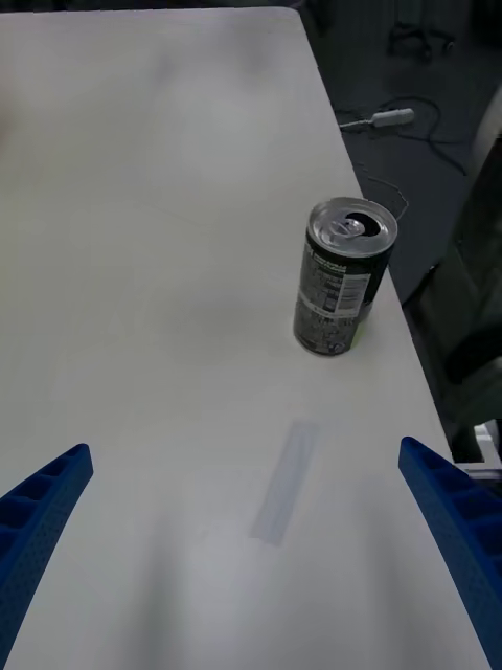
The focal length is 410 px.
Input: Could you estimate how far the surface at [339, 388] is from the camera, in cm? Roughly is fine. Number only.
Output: 29
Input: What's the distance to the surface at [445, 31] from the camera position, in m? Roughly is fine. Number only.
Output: 2.74
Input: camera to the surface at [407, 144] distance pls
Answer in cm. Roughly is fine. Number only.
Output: 197
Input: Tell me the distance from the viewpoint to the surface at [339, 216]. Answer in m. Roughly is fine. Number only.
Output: 0.25
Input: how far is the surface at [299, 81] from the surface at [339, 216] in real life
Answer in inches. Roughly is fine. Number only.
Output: 18
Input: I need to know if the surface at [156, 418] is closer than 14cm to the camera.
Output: No
